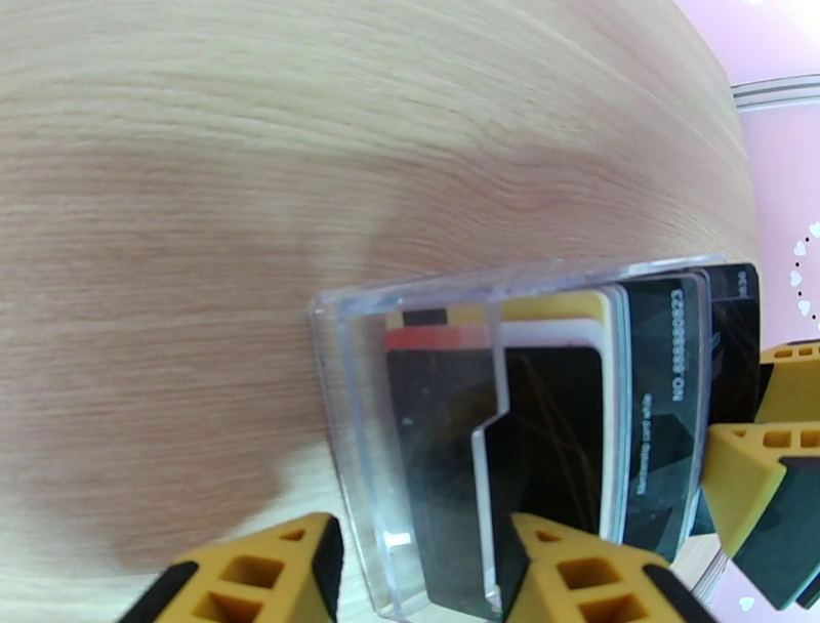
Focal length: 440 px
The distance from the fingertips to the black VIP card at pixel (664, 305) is 7.6 cm.
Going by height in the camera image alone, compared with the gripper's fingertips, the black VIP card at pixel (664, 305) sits higher.
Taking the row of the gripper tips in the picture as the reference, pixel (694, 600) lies below it.
